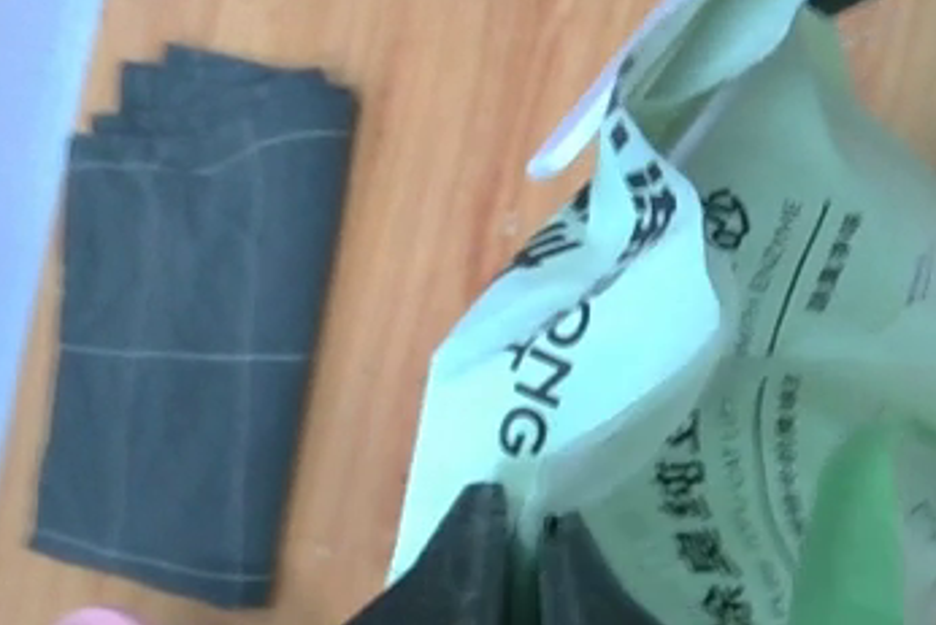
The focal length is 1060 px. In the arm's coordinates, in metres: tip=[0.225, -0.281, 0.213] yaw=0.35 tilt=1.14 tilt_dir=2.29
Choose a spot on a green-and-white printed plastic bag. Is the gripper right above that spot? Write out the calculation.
Green-and-white printed plastic bag: at (758, 361)
Spot straight below the gripper: (669, 523)
Gap right in the picture ≈ 0.007 m
Gap up in the picture ≈ 0.030 m
Picture right, in the arm's axes = (cos(yaw), sin(yaw)) = (cos(0.35), sin(0.35)) = (0.939, 0.343)
Picture up, in the arm's axes = (-sin(yaw), cos(yaw)) = (-0.343, 0.939)
Move = gap right × picture right + gap up × picture up = 0.007 × (0.939, 0.343) + 0.030 × (-0.343, 0.939) = (-0.004, 0.031) m
Target = tip + move = (0.225, -0.281) + (-0.004, 0.031) = (0.221, -0.250) m
Length of the move = √((-0.004)² + 0.031²) = 0.031 m
Lined up (within 0.02 m)? 0.031 ≥ 0.02, so no
